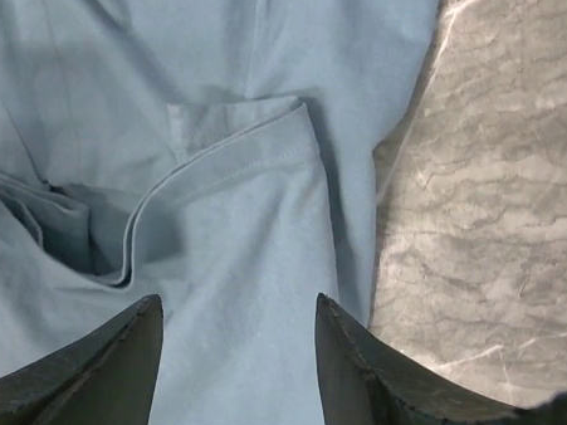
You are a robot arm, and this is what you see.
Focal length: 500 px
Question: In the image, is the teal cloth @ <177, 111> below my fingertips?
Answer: no

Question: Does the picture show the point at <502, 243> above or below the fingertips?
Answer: above

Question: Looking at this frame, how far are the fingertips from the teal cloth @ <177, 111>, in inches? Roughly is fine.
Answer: 6 inches

